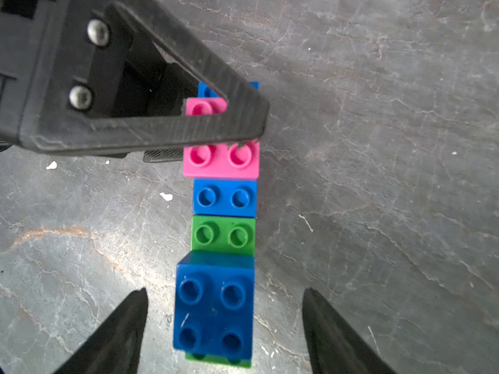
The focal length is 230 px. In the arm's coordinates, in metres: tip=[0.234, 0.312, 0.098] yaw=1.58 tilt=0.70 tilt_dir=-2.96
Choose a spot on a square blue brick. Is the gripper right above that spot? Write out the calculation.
Square blue brick: pixel (214, 307)
Spot straight below the gripper: (226, 302)
Offset right in the image ≈ -0.004 m
Offset up in the image ≈ 0.001 m
Image right, in the arm's axes = (cos(yaw), sin(yaw)) = (cos(1.58), sin(1.58)) = (-0.009, 1.000)
Image up, in the arm's axes = (-sin(yaw), cos(yaw)) = (-1.000, -0.009)
Move = offset right · image right + offset up · image up = -0.004 · (-0.009, 1.000) + 0.001 · (-1.000, -0.009) = (-0.001, -0.004) m
Target = tip + move = (0.234, 0.312) + (-0.001, -0.004) = (0.233, 0.308) m
Distance to move = √((-0.001)² + (-0.004)²) = 0.004 m
Lined up (within 0.02 m)? 0.004 < 0.02, so yes
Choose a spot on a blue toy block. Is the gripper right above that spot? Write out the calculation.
Blue toy block: pixel (222, 196)
Spot straight below the gripper: (226, 302)
Offset right in the image ≈ -0.003 m
Offset up in the image ≈ 0.041 m
Image right, in the arm's axes = (cos(yaw), sin(yaw)) = (cos(1.58), sin(1.58)) = (-0.009, 1.000)
Image up, in the arm's axes = (-sin(yaw), cos(yaw)) = (-1.000, -0.009)
Move = offset right · image right + offset up · image up = -0.003 · (-0.009, 1.000) + 0.041 · (-1.000, -0.009) = (-0.041, -0.003) m
Target = tip + move = (0.234, 0.312) + (-0.041, -0.003) = (0.193, 0.309) m
Distance to move = √((-0.041)² + (-0.003)²) = 0.041 m
Lined up (within 0.02 m)? 0.041 ≥ 0.02, so no
